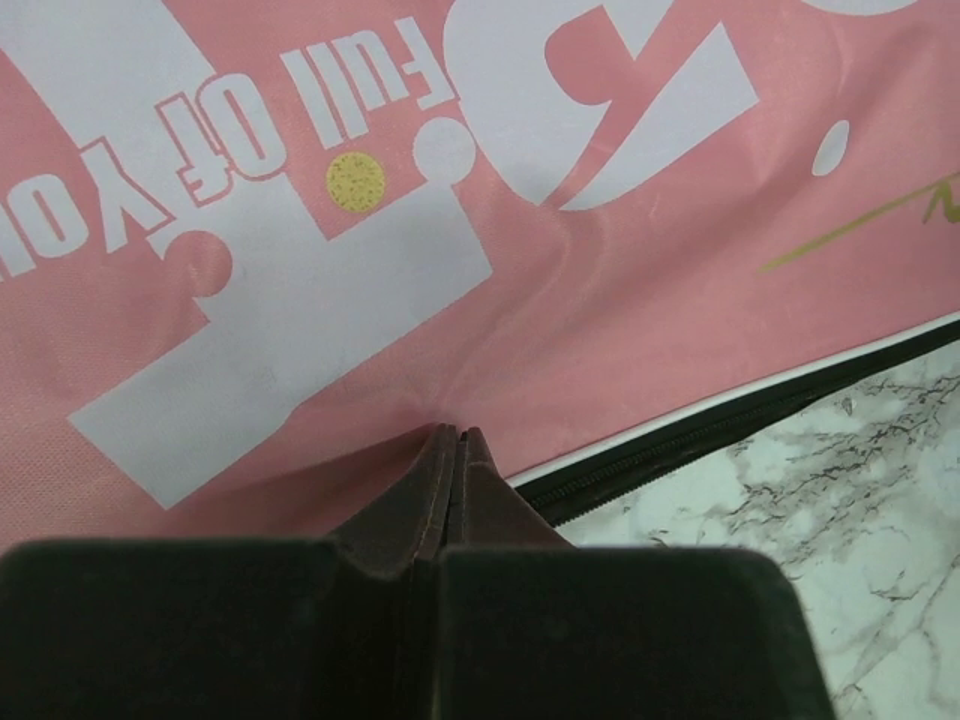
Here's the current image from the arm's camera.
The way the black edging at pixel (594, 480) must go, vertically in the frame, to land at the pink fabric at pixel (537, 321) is up.
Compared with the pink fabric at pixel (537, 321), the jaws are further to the left in the image.
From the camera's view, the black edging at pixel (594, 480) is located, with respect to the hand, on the right.
